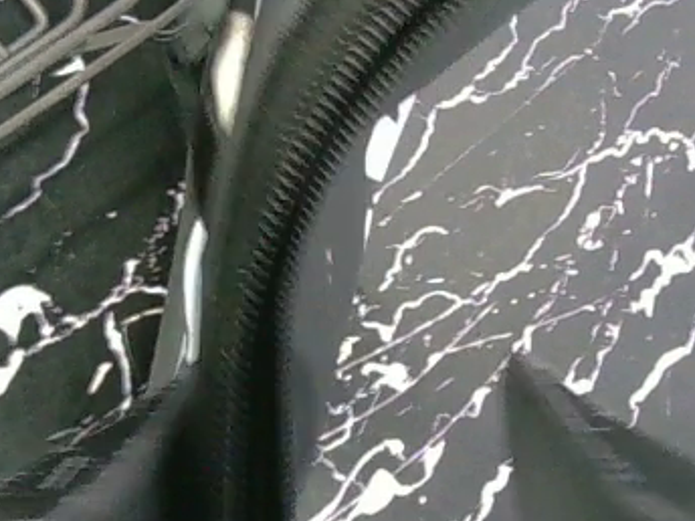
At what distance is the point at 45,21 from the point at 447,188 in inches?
6.55

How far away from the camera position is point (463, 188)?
1.116 feet

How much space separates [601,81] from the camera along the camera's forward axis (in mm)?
378

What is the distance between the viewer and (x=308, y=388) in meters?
0.31

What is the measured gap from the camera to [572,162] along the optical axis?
0.37m

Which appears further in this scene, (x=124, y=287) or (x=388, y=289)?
(x=388, y=289)

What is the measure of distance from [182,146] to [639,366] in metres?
0.26

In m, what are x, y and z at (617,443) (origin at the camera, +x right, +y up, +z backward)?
(0.034, -0.023, -0.098)

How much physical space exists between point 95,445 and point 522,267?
0.924ft

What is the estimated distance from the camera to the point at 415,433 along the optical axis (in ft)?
1.09

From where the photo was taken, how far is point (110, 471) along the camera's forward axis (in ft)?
0.30

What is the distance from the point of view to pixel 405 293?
327 mm

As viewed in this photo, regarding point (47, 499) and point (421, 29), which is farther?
point (421, 29)

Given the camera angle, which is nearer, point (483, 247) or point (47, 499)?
point (47, 499)

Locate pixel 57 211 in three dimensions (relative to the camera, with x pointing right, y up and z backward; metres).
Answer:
(-0.094, 0.016, -0.261)

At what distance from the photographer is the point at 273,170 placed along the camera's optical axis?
10.6 cm

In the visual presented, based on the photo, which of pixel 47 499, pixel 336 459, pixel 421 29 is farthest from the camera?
pixel 336 459

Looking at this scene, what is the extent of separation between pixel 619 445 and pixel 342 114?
2.19 inches

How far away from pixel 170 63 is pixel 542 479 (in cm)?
21.2

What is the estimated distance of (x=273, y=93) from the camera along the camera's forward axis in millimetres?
107

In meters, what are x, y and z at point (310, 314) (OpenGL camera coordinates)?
(-0.014, -0.021, -0.306)

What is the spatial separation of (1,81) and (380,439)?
0.629ft

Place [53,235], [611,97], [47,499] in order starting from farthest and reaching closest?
[611,97] > [53,235] > [47,499]
